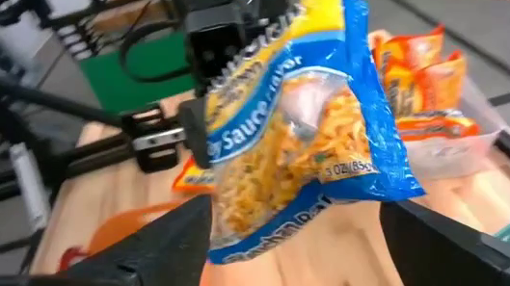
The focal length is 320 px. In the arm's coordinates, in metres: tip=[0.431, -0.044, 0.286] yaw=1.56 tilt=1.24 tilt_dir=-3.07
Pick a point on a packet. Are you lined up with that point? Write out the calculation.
Packet: pixel (299, 130)
Spot straight below the gripper: below the image
Offset right in the image ≈ 0.003 m
Offset up in the image ≈ 0.031 m
Image right, in the arm's axes = (cos(yaw), sin(yaw)) = (cos(1.56), sin(1.56)) = (0.011, 1.000)
Image up, in the arm's axes = (-sin(yaw), cos(yaw)) = (-1.000, 0.011)
Move = offset right × image right + offset up × image up = 0.003 × (0.011, 1.000) + 0.031 × (-1.000, 0.011) = (-0.031, 0.003) m
Goal = tip + move = (0.431, -0.044) + (-0.031, 0.003) = (0.400, -0.041) m
Length of the move = √((-0.031)² + 0.003²) = 0.031 m
Lined up (within 0.02 m)? 0.031 ≥ 0.02, so no
